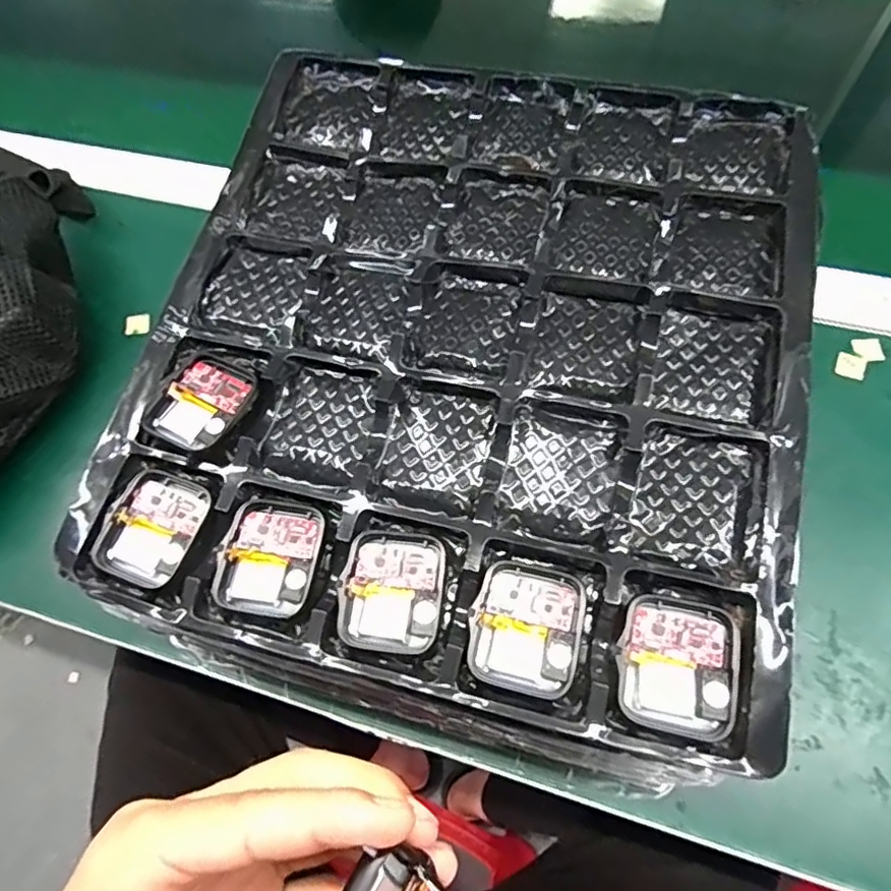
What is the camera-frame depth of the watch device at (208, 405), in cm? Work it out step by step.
Opposite edges: (228, 366), (176, 447)
Actual size across the view ~ 4.0 cm
Apparent size = sqrt((228 - 176)**2 + (447 - 366)**2) = 96 px
Focal length ~ 590 px
Distance = focal length * actual size / apparent size = 590 * 4.0 / 96 = 24.6 cm
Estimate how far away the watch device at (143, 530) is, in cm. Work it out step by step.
Opposite edges: (178, 476), (125, 581)
Actual size across the view ~ 4.7 cm
Apparent size = sqrt((178 - 125)**2 + (581 - 476)**2) = 118 px
Distance = focal length * actual size / apparent size = 590 * 4.7 / 118 = 23.5 cm
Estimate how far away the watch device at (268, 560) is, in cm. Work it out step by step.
Opposite edges: (281, 503), (252, 615)
Actual size across the view ~ 4.4 cm
Apparent size = sqrt((281 - 252)**2 + (615 - 503)**2) = 116 px
Distance = focal length * actual size / apparent size = 590 * 4.4 / 116 = 22.4 cm
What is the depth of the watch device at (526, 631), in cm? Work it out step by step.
Opposite edges: (538, 568), (512, 692)
Actual size across the view ~ 4.5 cm
Apparent size = sqrt((538 - 512)**2 + (692 - 568)**2) = 127 px
Distance = focal length * actual size / apparent size = 590 * 4.5 / 127 = 20.9 cm
